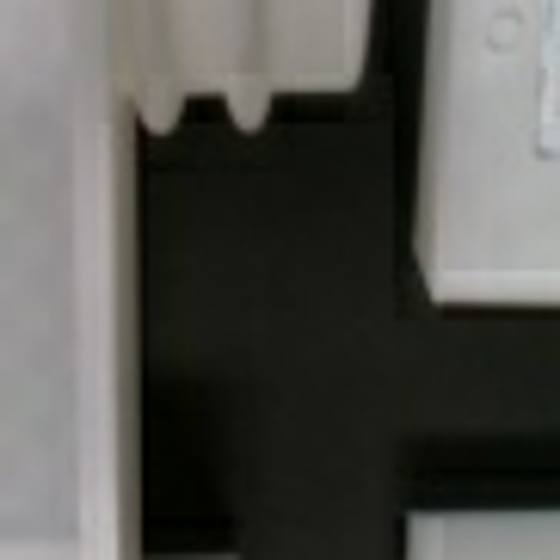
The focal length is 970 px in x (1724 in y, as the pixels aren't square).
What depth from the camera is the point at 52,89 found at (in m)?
0.133

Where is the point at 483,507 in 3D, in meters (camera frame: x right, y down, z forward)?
(0.031, 0.020, 0.152)

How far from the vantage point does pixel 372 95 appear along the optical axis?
137mm

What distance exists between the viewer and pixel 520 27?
0.124m

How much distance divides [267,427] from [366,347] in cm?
1.6

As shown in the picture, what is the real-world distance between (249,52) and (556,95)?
0.050 meters

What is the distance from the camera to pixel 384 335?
14.5 centimetres

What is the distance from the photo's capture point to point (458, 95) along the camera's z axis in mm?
125

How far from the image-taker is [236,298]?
14.2 cm

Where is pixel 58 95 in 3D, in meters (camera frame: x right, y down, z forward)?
(-0.031, -0.014, 0.133)

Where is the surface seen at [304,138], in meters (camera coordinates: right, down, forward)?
(0.003, -0.011, 0.138)

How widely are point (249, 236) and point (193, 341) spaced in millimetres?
12

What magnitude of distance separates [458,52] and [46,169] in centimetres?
5.7

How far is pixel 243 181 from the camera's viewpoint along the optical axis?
0.454 ft

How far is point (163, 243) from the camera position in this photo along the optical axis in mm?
139

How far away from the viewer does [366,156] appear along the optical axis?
139mm

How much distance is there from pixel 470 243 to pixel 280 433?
3.4 centimetres
